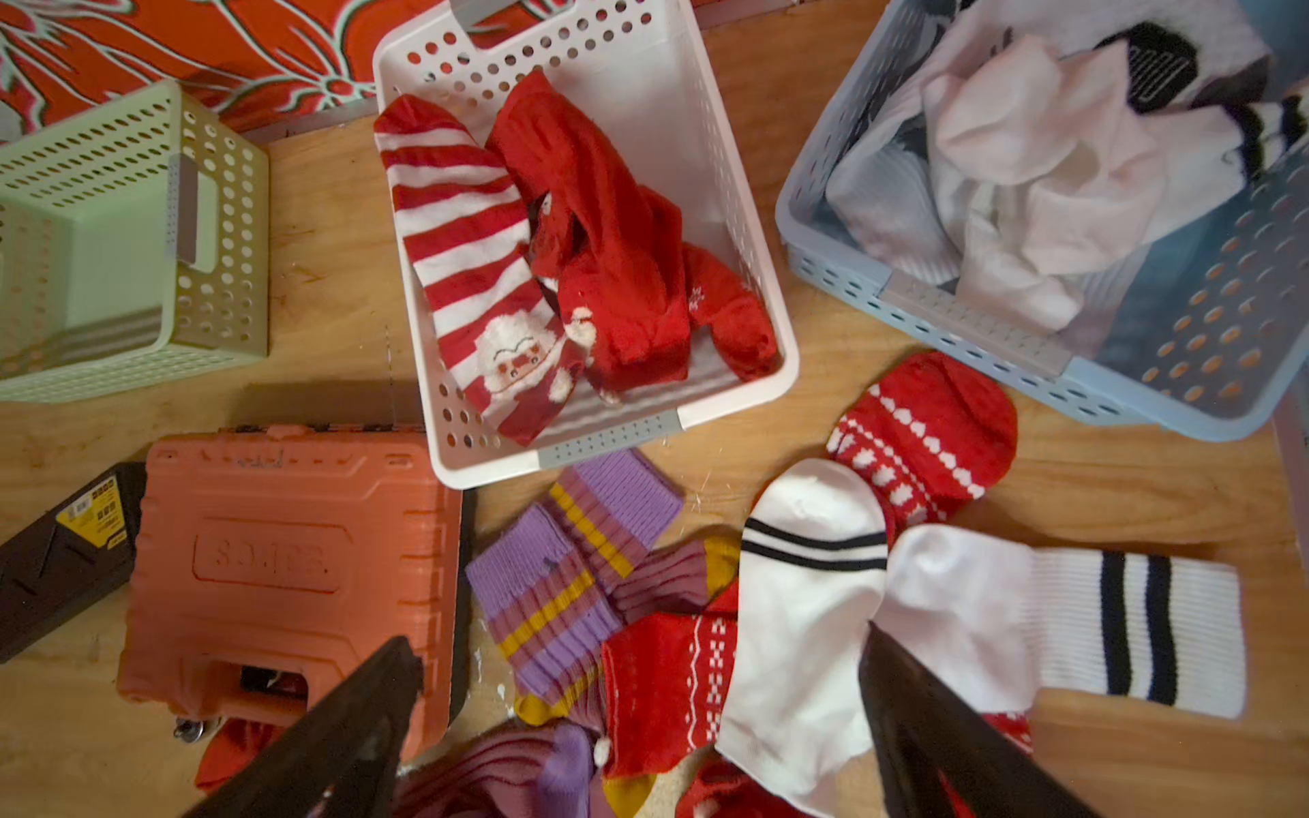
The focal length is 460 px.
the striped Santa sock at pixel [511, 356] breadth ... 0.066 m
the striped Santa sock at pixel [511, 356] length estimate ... 0.226 m
